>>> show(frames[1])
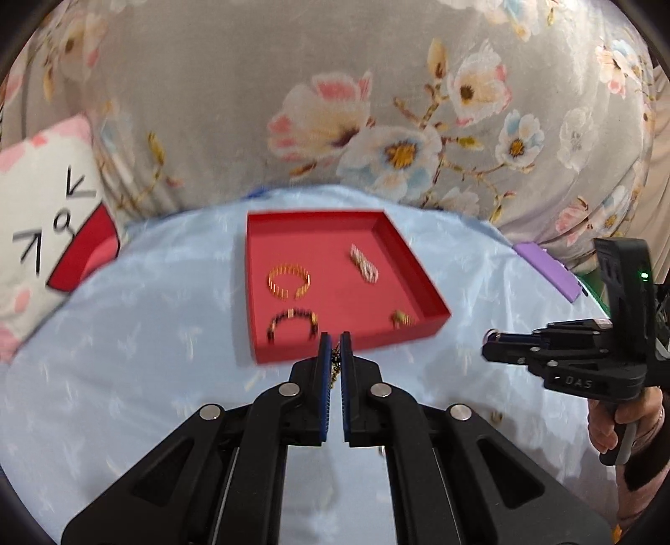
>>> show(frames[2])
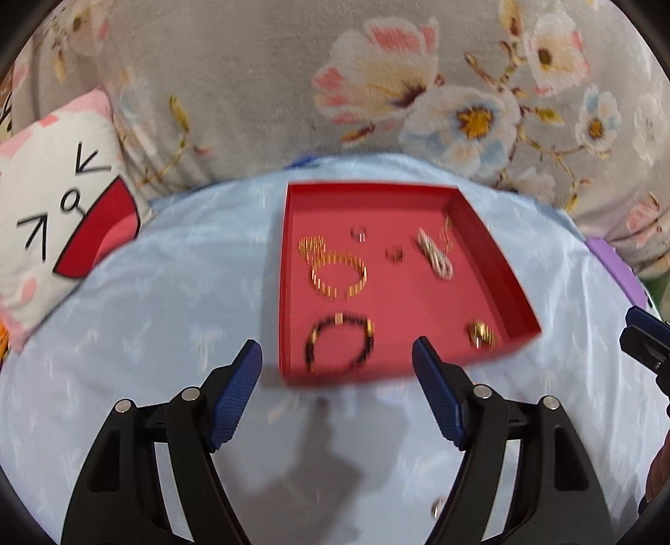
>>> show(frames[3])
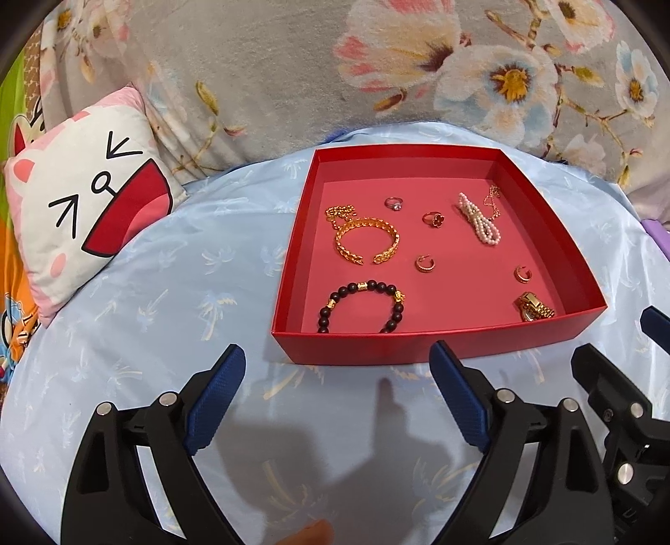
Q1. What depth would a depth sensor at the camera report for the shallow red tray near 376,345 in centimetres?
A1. 13.8

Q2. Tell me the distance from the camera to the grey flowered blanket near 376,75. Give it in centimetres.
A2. 28.3

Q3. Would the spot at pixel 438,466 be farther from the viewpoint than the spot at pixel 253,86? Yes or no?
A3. No.

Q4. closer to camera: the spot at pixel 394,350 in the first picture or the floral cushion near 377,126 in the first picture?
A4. spot at pixel 394,350 in the first picture

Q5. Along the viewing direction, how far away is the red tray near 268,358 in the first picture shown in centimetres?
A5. 25.7

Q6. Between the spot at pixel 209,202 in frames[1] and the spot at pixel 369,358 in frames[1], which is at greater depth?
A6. spot at pixel 209,202 in frames[1]

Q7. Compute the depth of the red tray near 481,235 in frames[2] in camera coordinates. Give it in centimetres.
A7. 28.6

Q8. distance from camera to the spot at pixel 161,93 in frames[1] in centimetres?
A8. 28.3

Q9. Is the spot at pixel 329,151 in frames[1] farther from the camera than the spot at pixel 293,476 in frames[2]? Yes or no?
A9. Yes.

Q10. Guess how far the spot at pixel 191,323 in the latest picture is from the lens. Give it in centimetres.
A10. 20.7

